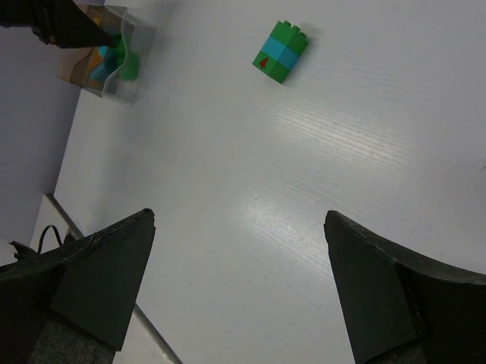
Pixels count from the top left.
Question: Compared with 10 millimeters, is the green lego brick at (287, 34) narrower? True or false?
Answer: False.

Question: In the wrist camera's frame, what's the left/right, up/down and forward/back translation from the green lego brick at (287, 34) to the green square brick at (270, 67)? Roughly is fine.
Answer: Left: 18 millimeters, down: 35 millimeters, forward: 10 millimeters.

